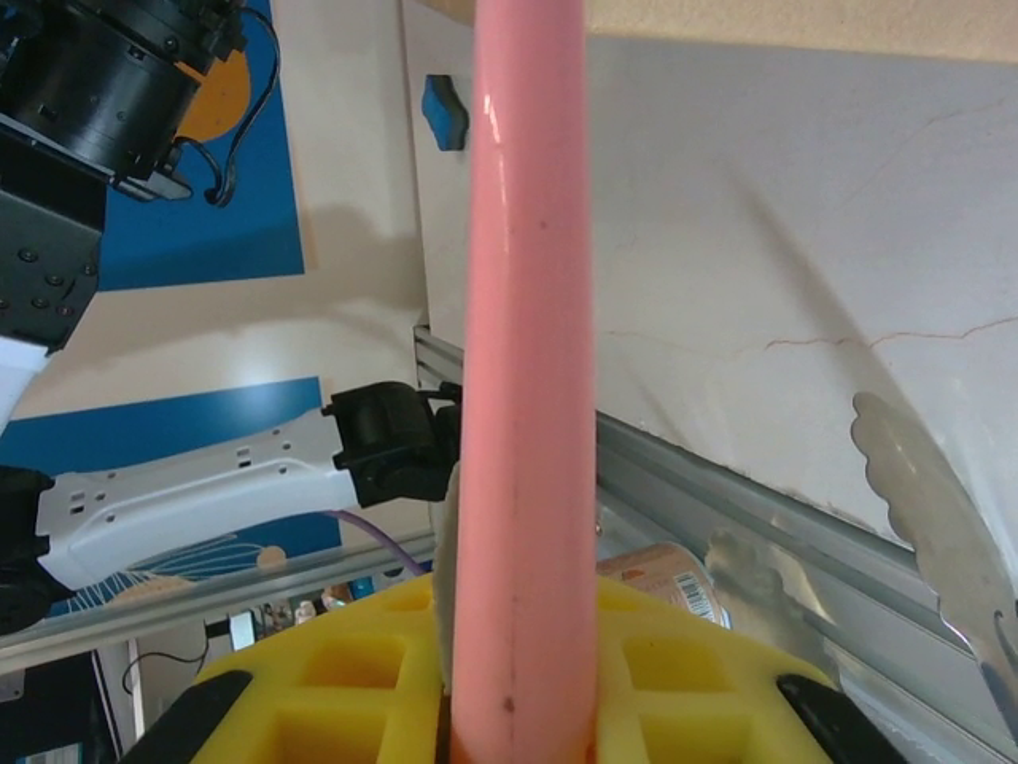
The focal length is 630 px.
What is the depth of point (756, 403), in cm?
27.7
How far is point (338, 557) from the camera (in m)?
0.80
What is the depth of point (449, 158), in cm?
59.0
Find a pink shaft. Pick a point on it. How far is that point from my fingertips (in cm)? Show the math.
Where the fingertips would meet: at (514, 605), depth ≈ 9.4 cm
Pink shaft: at (525, 669), depth ≈ 5.8 cm
Ahead = object depth - fingertip depth = 5.8 - 9.4 = -3.6 cm
Right of the fingertips ≈ 0.1 cm
Down from the fingertips ≈ -0.7 cm
Distance = √(ahead² + right² + down²) = √((-3.6)² + 0.1² + (-0.7)²) = 3.7 cm
